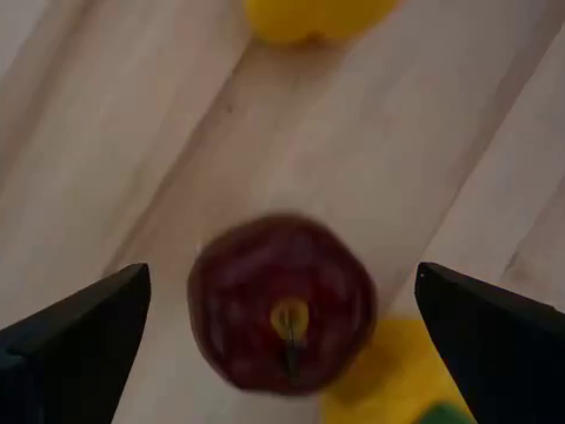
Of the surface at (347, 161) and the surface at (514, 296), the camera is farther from the surface at (347, 161).
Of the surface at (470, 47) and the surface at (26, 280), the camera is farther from the surface at (470, 47).
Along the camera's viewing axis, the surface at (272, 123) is 196 mm out.
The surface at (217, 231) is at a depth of 194 mm.
